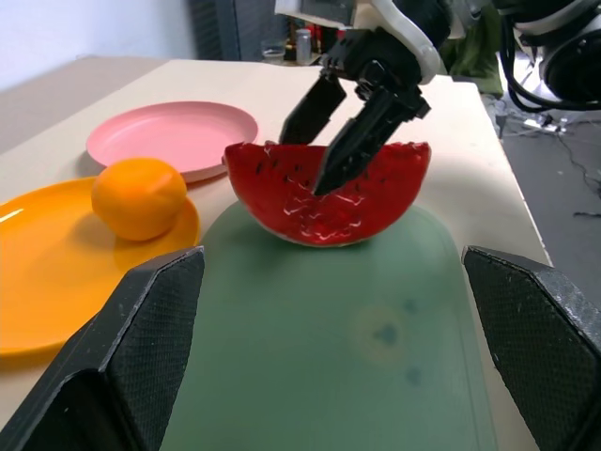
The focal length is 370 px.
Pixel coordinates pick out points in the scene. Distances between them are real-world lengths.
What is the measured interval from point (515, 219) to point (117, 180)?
33.1 cm

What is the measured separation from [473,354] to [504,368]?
15.8 cm

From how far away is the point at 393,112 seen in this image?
216 millimetres

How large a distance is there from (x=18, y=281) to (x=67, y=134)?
11.06 inches

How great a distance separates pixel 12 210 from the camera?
0.309 meters

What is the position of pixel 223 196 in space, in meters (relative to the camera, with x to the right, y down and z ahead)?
(-0.075, -0.029, 0.357)

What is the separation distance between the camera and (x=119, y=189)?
0.271 meters

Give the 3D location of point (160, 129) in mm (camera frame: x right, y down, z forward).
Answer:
(-179, -125, 468)

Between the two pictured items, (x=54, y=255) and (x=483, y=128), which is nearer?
(x=54, y=255)

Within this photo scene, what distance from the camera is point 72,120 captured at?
0.514m

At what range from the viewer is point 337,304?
0.252 m

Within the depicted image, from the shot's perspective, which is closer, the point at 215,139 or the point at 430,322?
the point at 430,322

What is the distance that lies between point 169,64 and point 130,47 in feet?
0.790

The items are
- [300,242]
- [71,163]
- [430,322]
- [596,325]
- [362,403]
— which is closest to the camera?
[596,325]

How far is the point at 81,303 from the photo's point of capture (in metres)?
0.256

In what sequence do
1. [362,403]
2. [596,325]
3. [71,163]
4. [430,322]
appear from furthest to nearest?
[71,163]
[430,322]
[362,403]
[596,325]

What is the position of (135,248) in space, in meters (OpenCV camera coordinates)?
(-0.132, 0.017, 0.295)

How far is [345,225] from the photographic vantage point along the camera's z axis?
0.283 meters

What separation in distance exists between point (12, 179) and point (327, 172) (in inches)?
14.26

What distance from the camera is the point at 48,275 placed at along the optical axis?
0.275m

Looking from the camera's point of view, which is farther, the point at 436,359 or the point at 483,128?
the point at 483,128

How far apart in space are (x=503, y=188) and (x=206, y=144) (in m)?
0.326

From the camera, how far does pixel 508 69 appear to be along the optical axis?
331 mm
